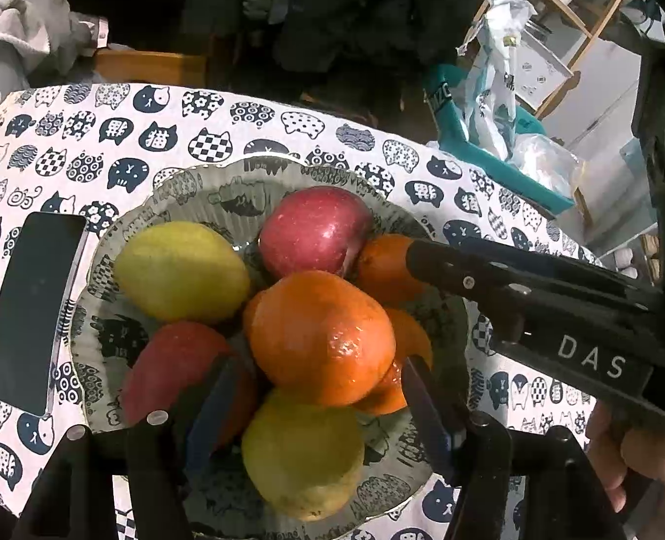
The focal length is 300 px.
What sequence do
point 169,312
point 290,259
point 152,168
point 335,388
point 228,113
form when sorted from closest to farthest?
point 335,388
point 169,312
point 290,259
point 152,168
point 228,113

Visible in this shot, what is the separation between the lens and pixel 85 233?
7.08 inches

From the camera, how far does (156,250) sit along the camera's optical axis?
0.469 ft

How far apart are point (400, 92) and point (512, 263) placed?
1.830 feet

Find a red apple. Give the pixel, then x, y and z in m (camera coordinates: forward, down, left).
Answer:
[314,232], at (0.174, -0.022, 0.010)

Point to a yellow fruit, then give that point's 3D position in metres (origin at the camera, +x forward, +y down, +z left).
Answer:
(304, 454), at (0.116, 0.081, 0.012)

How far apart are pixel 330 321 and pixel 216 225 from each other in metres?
0.15

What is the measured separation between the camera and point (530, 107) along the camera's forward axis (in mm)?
586

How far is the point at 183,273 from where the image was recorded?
0.482 feet

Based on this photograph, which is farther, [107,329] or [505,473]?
[107,329]

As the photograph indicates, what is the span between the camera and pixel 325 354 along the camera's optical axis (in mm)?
105

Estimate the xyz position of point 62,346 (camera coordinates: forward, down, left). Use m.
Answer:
(0.146, 0.053, 0.192)

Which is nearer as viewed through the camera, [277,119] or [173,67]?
[277,119]

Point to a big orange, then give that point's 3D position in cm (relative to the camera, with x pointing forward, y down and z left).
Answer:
(319, 336), at (10.6, 2.3, 0.4)

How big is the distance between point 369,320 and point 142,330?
0.16m

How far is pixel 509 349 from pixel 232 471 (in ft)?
0.51

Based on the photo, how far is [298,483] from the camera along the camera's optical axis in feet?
0.36

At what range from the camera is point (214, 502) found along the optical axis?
117 millimetres

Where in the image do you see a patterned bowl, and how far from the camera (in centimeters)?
(201, 192), 22.1 centimeters

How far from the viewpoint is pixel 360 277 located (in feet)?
0.64

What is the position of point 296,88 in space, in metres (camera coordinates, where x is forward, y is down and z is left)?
(0.646, -0.447, 0.083)

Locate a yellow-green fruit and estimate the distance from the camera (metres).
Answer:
(181, 271), 0.147 metres

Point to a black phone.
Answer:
(34, 311)
